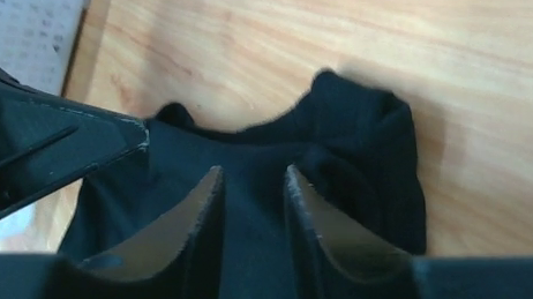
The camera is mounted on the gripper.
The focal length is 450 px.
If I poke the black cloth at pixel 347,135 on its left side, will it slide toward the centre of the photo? no
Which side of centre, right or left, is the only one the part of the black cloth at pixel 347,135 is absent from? left
